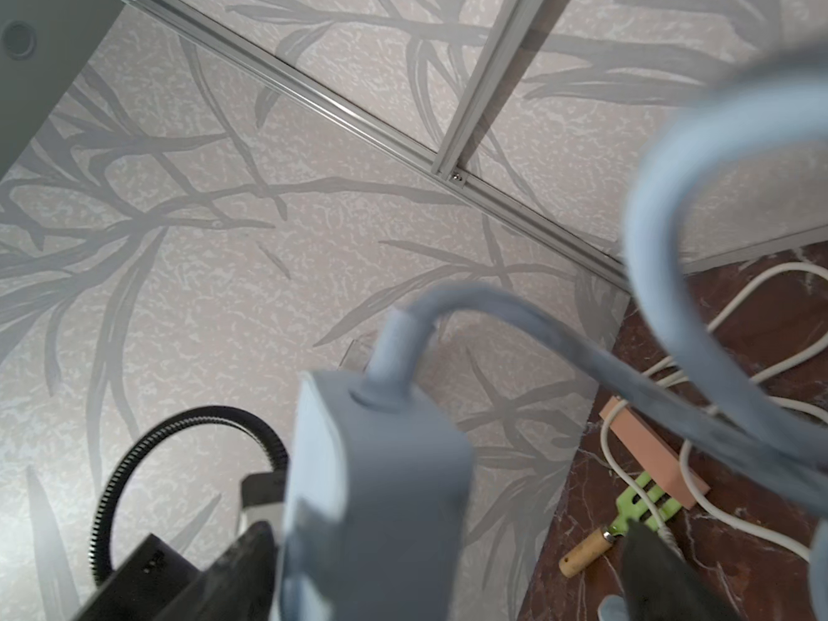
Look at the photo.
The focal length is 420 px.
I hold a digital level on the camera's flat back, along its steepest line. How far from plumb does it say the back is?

Around 5°

